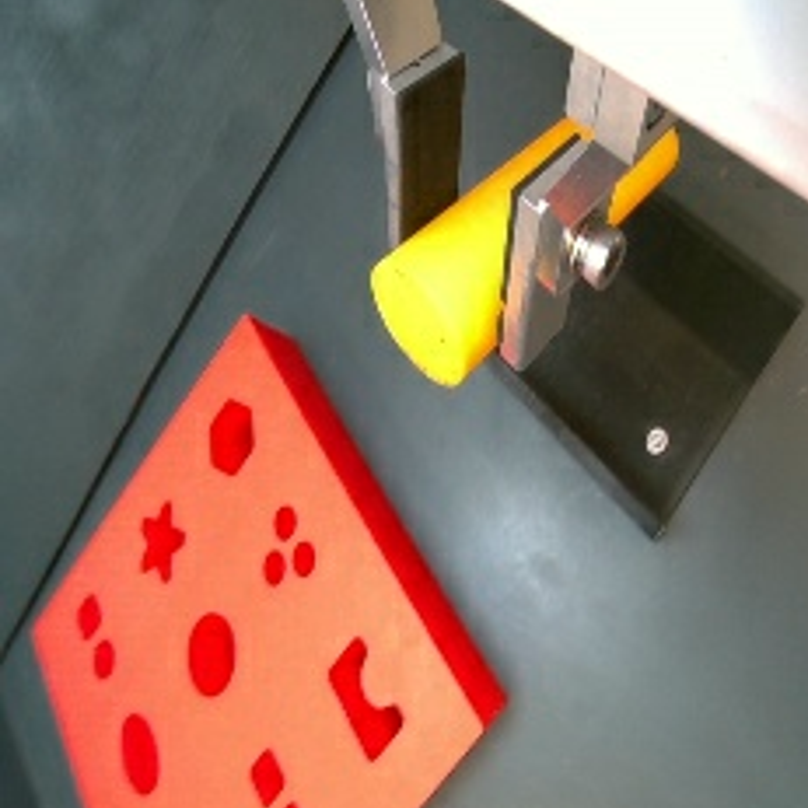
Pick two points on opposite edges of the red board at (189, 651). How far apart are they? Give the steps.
Actual size ~ 24.7 cm
Endpoints: (62, 728), (401, 525)
Size in pixels = sqrt((401 - 62)**2 + (728 - 525)**2) = 395 px
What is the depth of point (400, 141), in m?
0.14
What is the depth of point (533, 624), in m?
0.30
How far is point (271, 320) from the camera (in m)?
0.40
